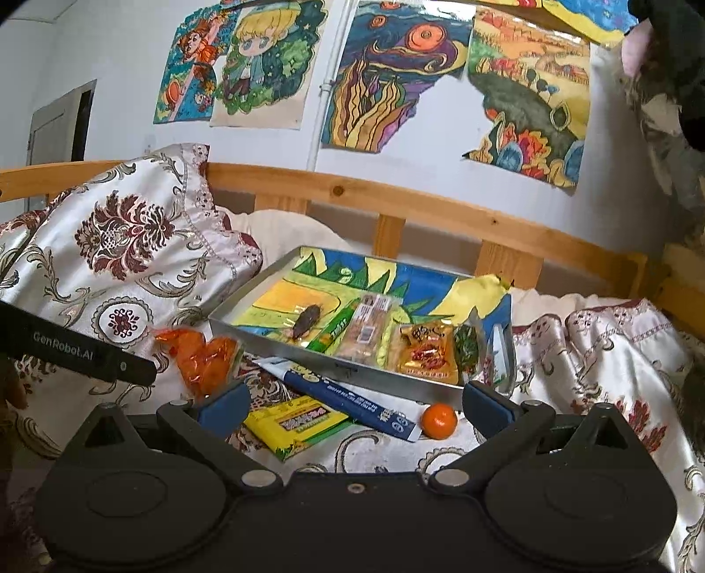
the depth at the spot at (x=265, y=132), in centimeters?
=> Roughly 64.8cm from the viewpoint.
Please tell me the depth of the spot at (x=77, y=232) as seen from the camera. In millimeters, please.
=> 329mm.
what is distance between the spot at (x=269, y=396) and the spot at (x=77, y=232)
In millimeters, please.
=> Roughly 360mm in a straight line.
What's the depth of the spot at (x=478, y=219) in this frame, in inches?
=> About 20.7in from the camera.
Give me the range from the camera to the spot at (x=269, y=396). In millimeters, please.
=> Depth: 299mm.
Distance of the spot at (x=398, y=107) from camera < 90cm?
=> Yes.
